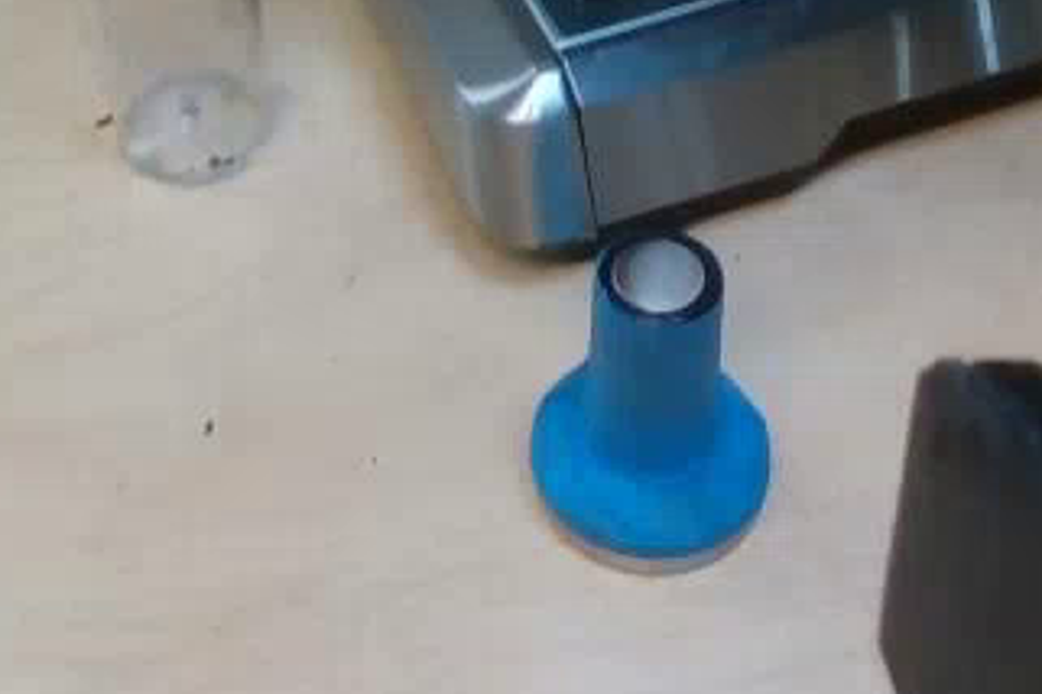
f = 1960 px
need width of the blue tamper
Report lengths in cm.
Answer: 4.3
